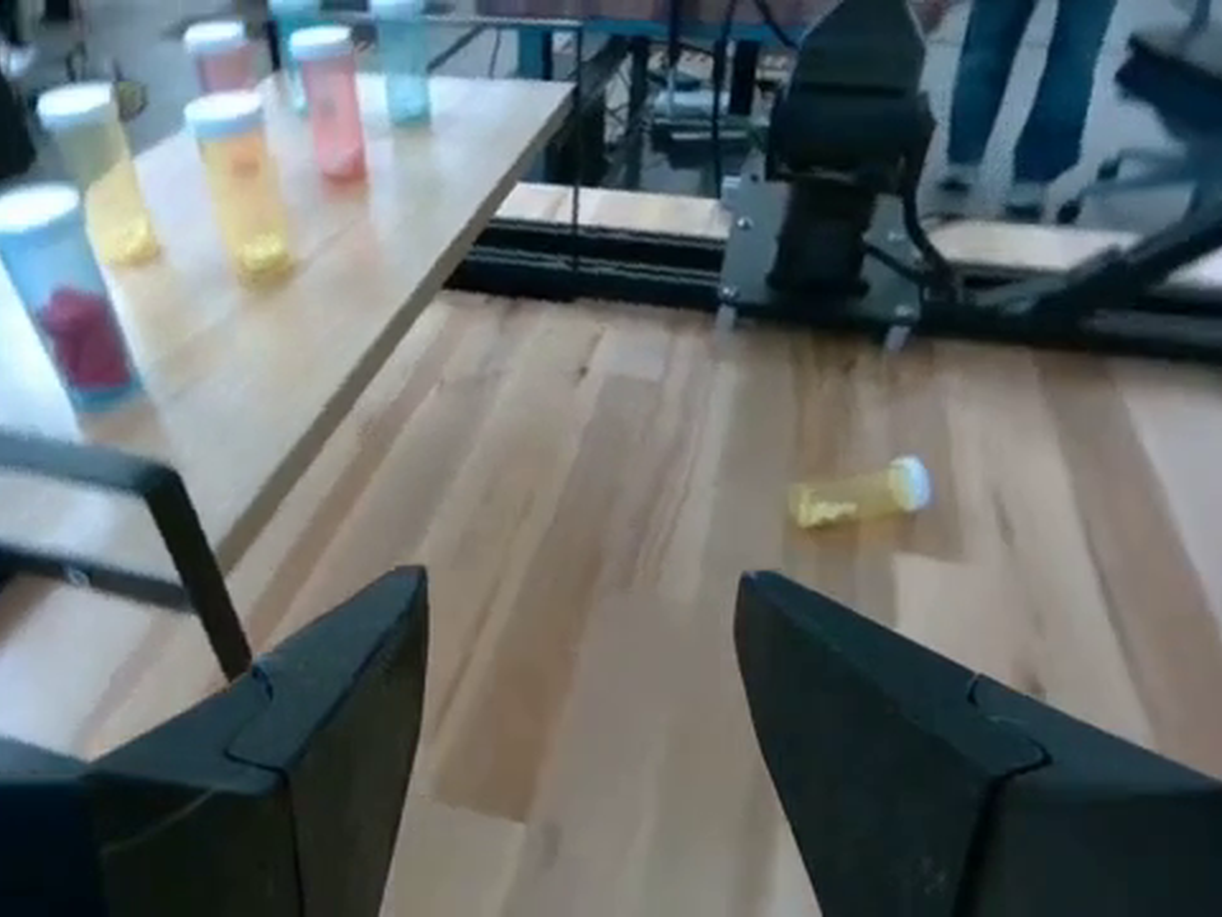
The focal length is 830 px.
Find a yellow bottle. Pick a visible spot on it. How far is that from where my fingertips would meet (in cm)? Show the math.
Where the fingertips would meet: at (598, 609), depth ≈ 11.0 cm
Yellow bottle: at (77, 113), depth ≈ 29.2 cm
Ahead = object depth − fingertip depth = 29.2 − 11.0 = 18.2 cm
Right of the fingertips ≈ -16.9 cm
Down from the fingertips ≈ -14.5 cm
Distance = √(ahead² + right² + down²) = √(18.2² + (-16.9)² + (-14.5)²) = 28.8 cm
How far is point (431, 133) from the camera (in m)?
0.42
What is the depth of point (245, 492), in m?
0.22
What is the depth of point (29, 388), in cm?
26.2
